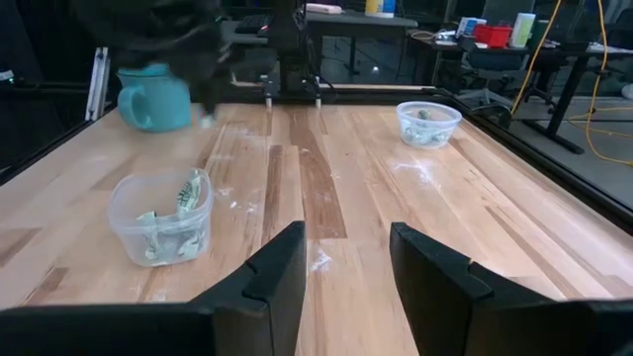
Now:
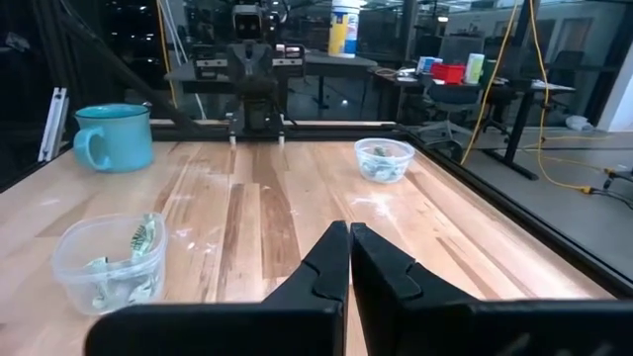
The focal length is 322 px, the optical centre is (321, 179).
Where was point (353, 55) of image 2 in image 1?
[392, 15]
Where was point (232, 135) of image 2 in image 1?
[269, 97]
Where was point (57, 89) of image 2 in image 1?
[99, 49]
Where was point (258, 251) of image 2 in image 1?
[300, 212]
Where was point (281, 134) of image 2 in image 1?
[318, 97]
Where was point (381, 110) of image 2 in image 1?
[415, 76]
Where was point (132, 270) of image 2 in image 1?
[179, 225]
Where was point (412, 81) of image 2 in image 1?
[452, 45]
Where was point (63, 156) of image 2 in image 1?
[108, 116]
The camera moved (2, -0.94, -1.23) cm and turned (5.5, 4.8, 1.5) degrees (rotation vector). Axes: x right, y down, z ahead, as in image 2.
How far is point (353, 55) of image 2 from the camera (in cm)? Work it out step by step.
Match in image 1: (392, 15)
Lens distortion: small
Corrected for the turn = (392, 15) rotated by (-5.5, -4.8, -1.5) degrees = (358, 53)
Disparity in x = 358 - 353 = 5 px, too small to triangulate
Depth by eye: about 128.1 cm
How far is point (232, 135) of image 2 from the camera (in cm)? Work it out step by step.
Match in image 1: (269, 97)
Lens distortion: small
Corrected for the turn = (269, 97) rotated by (-5.5, -4.8, -1.5) degrees = (240, 130)
Disparity in x = 240 - 232 = 8 px, too small to triangulate
Depth by eye: about 70.5 cm
